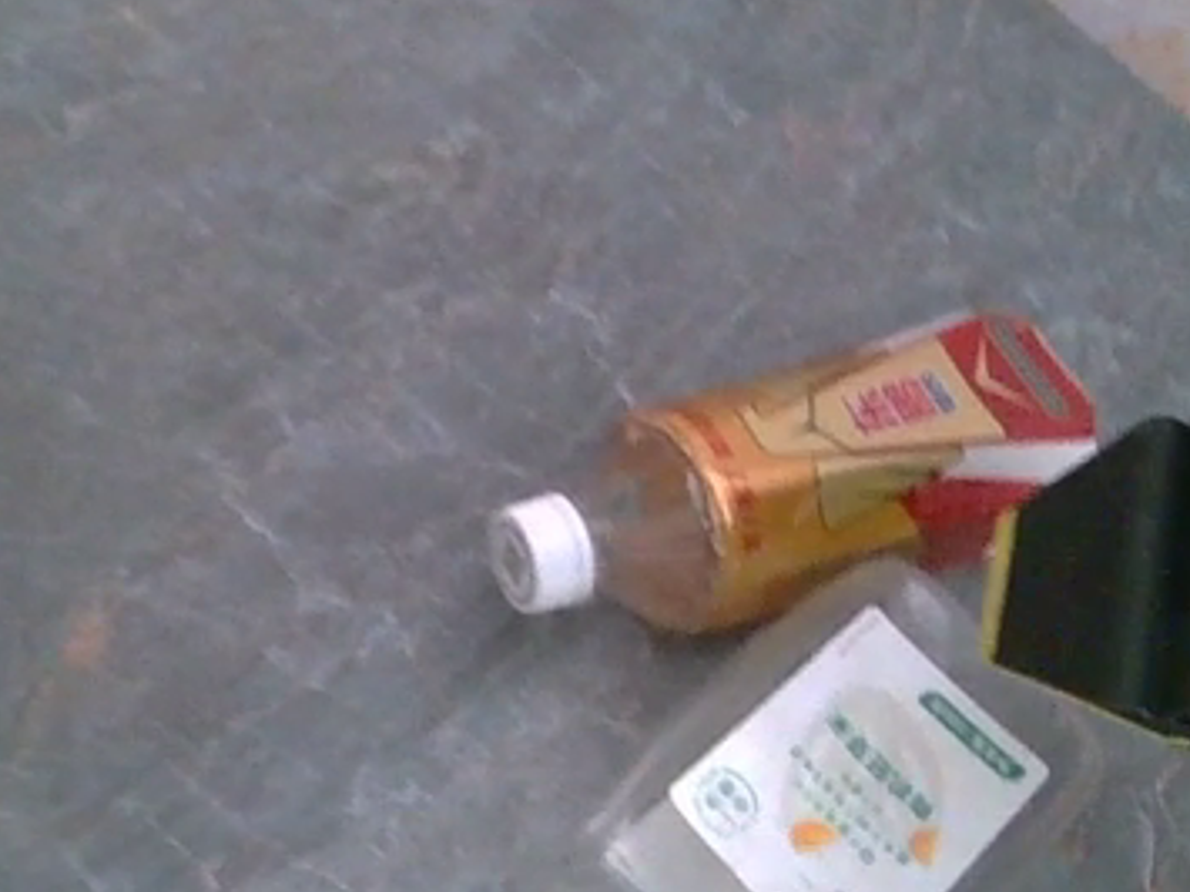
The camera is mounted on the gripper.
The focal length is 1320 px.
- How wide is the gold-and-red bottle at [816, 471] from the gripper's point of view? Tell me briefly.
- Close to 6.0 centimeters.
